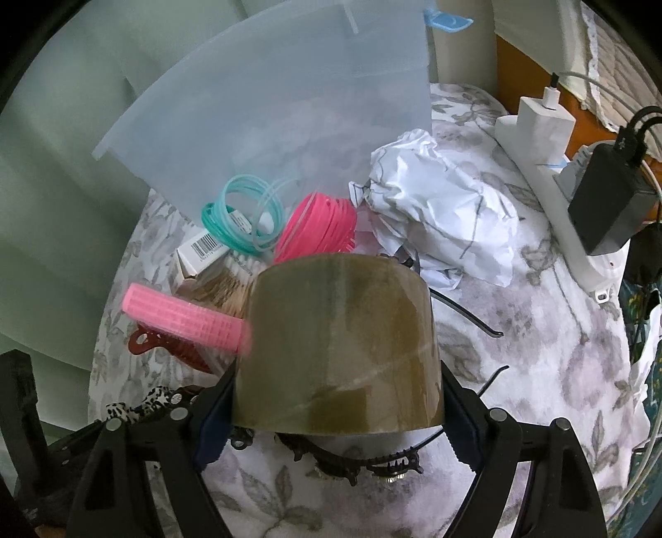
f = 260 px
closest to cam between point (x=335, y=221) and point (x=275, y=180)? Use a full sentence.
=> Measured from the camera, the closer of point (x=335, y=221) and point (x=275, y=180) is point (x=335, y=221).
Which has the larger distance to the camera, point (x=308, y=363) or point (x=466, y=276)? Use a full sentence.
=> For point (x=308, y=363) versus point (x=466, y=276), the deeper object is point (x=466, y=276).
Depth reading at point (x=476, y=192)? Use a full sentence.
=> The depth of point (x=476, y=192) is 8.4 cm.
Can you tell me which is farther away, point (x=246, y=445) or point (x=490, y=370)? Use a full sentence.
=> Between point (x=490, y=370) and point (x=246, y=445), the one that lies farther from the camera is point (x=246, y=445).
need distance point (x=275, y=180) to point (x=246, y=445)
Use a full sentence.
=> Measured point to point, point (x=275, y=180) and point (x=246, y=445) are 20.2 cm apart.
